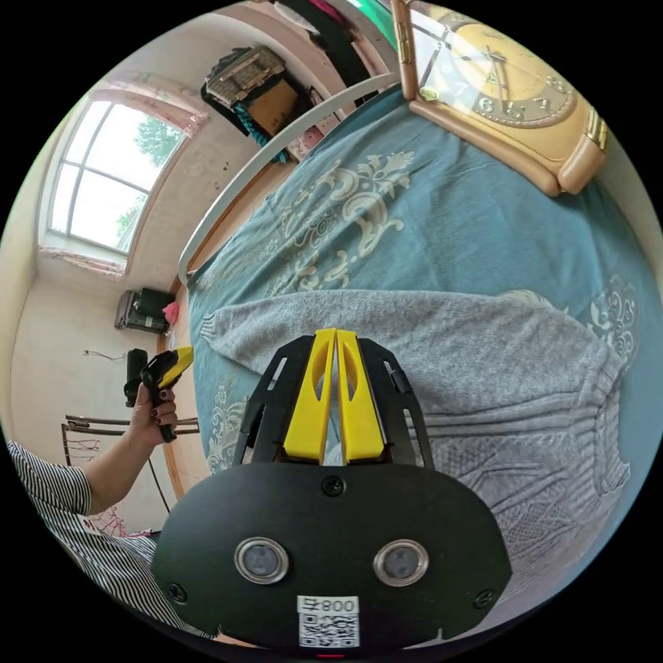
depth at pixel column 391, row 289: 26 centimetres
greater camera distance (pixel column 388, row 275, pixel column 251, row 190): Pixel column 251, row 190
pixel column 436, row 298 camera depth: 22 centimetres
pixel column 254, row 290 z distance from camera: 43 centimetres
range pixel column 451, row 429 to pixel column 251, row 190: 312 centimetres
